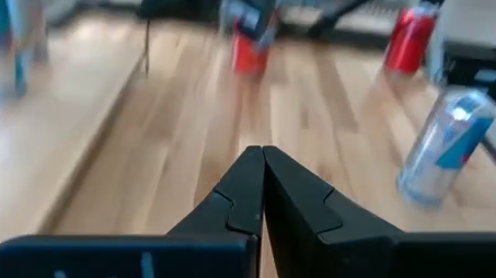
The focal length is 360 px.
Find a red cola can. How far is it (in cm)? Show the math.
Position in the image: (415, 25)
Edge pixels: (399, 73), (422, 3)
Size in pixels = sqrt((422 - 399)^2 + (73 - 3)^2) = 74 px
Real size: about 13.0 cm
Depth = focal length * real size / size in pixels = 360 * 13.0 / 74 = 63.2 cm
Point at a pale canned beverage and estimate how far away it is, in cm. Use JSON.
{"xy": [461, 118], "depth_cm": 34.0}
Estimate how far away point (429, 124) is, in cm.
37.3
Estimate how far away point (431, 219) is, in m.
0.399
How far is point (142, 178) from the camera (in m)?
0.404
